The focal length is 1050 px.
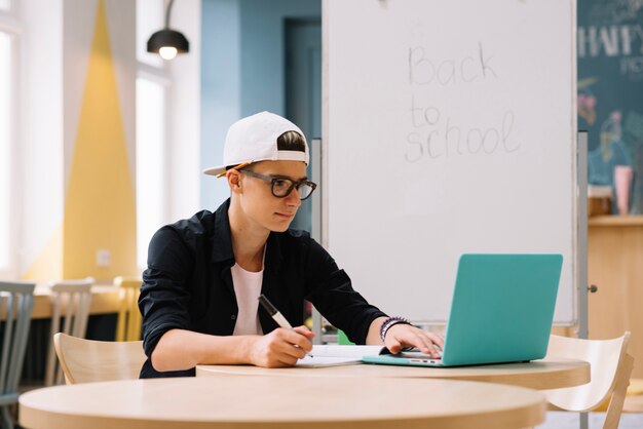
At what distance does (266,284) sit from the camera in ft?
7.07

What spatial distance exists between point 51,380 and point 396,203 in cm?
206

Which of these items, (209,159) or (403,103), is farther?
(209,159)

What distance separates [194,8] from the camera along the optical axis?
7.69 meters

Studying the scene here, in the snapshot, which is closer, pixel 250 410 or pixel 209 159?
pixel 250 410

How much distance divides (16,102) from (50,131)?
246 mm

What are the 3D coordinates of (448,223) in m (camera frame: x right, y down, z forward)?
(0.40, 0.03, 3.31)

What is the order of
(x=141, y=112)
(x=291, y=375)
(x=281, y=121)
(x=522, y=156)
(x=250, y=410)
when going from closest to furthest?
(x=250, y=410), (x=291, y=375), (x=281, y=121), (x=522, y=156), (x=141, y=112)

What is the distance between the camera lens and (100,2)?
6.11 meters

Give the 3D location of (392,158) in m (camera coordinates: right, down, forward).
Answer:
(0.23, -0.18, 3.33)

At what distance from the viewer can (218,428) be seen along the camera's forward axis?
98cm

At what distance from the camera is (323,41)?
11.1ft

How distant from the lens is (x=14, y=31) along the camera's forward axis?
18.4 ft

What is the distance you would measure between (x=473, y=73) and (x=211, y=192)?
4575 mm

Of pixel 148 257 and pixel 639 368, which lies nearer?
pixel 148 257

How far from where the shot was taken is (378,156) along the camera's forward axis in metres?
3.33

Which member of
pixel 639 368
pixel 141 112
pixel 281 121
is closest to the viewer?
pixel 281 121

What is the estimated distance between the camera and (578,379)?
1.73 meters

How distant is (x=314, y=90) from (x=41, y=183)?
254cm

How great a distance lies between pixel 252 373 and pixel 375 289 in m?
1.78

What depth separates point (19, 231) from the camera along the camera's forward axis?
5641 millimetres

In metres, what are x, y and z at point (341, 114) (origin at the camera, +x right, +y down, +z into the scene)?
(0.06, -0.32, 3.34)

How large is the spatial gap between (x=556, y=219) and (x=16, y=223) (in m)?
3.37
